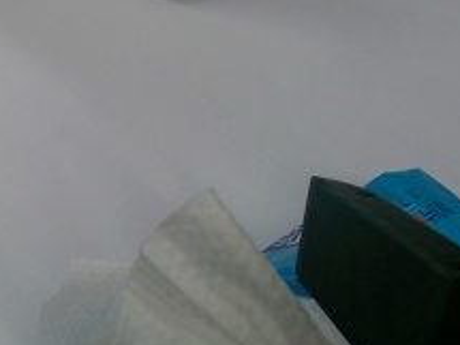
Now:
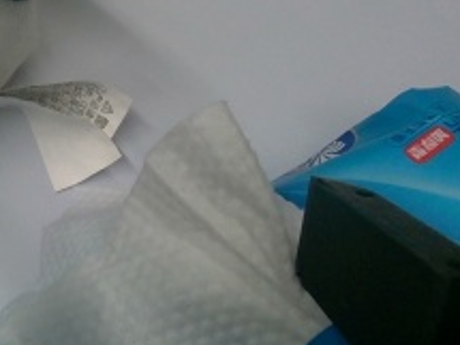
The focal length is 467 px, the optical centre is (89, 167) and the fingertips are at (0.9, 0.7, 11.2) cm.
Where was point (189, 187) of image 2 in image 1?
[186, 275]
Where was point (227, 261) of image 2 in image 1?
out of view
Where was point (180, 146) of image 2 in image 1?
[175, 235]
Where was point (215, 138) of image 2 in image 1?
[208, 225]
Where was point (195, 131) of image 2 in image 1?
[189, 220]
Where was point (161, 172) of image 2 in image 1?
[157, 260]
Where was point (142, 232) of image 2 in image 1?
[142, 317]
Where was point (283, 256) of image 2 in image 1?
[285, 344]
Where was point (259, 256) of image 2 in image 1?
out of view
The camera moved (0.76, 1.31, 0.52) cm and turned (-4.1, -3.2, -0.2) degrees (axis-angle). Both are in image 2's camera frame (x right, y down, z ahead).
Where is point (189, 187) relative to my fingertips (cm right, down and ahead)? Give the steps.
Same point in image 1: (186, 275)
Lens distortion: small
Corrected for the turn = (186, 275) rotated by (4.1, 3.2, 0.2) degrees = (212, 242)
Disparity in y = 242 - 187 = 55 px
Pixels from centre = 242 - 167 = 75 px
Depth = (focal length × move down - pixels from centre × move ahead) / disparity = (467 × 1.31 - 75 × 0.52) / 55 = (611.77 - 39) / 55 = 572.77 / 55 = 10.4 cm
Right of the camera = (x - centre x) × depth / focal length = (189 - 89) × 10.4 / 467 = 2.2 cm
Down from the camera = (y - centre y) × depth / focal length = (187 - 167) × 10.4 / 467 = 0.4 cm
Offset = (right, down, depth) - fingertips = (2.2, 0.4, 10.4) - (0.9, 0.7, 11.2) = (1.3, -0.3, -0.8) cm
Between the fingers? yes
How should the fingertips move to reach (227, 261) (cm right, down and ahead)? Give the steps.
Same point in image 1: out of view, so can't triangulate
Estimated depth ≈ 9.7 cm
Right of the camera = (x - centre x) × depth / focal length = (227 - 89) × 9.7 / 467 = 2.9 cm
Down from the camera = (y - centre y) × depth / focal length = (261 - 167) × 9.7 / 467 = 2.0 cm
Offset = (right, down, depth) - fingertips = (2.9, 2.0, 9.7) - (0.9, 0.7, 11.2) = (2.0, 1.3, -1.5) cm
Between the fingers? yes
